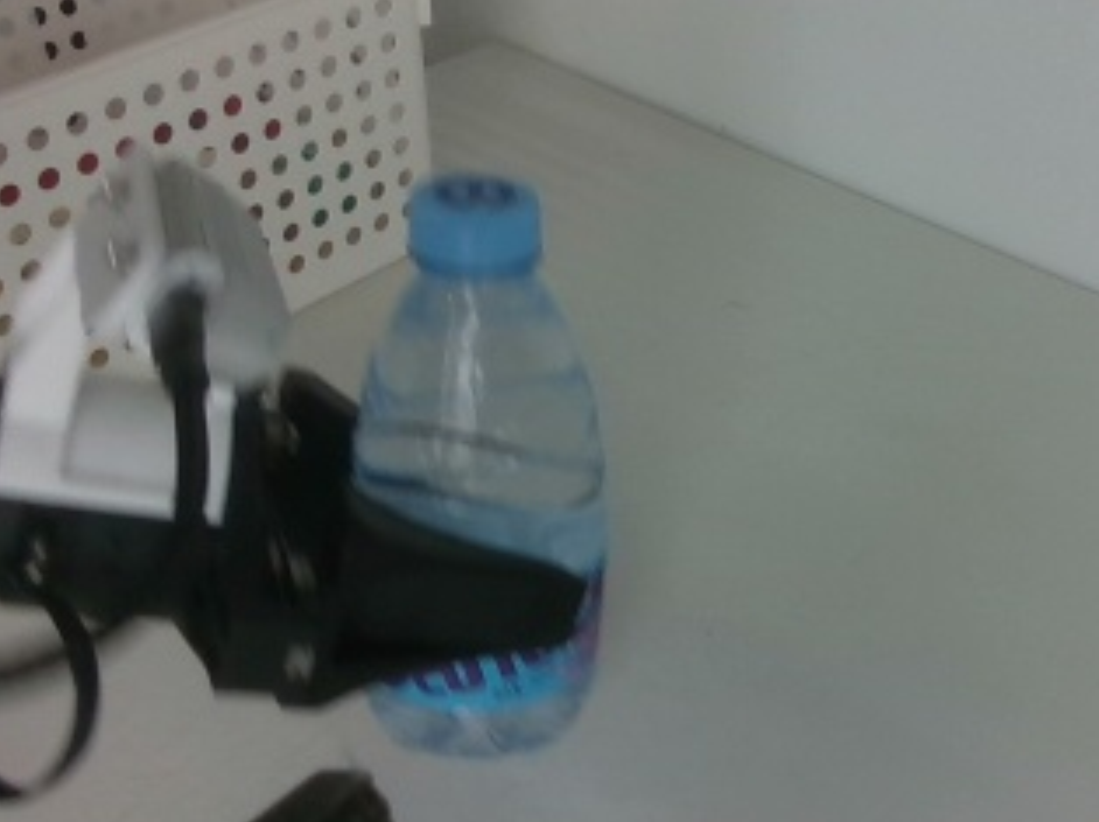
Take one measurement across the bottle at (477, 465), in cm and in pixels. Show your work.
Physical size ~ 6.8 cm
Endpoints: (354, 474), (602, 457)
Size in the image = sqrt((602 - 354)**2 + (474 - 457)**2) = 249 px
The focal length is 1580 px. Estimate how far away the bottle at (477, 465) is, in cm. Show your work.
Distance from the camera = focal length * physical size / size in the image = 1580 * 6.8 / 249 = 43.1 cm
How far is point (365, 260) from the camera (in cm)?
72.2
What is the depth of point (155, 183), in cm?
34.1
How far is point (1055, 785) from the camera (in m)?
0.502
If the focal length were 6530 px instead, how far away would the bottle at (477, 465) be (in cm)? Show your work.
Distance from the camera = focal length * physical size / size in the image = 6530 * 6.8 / 249 = 178.3 cm
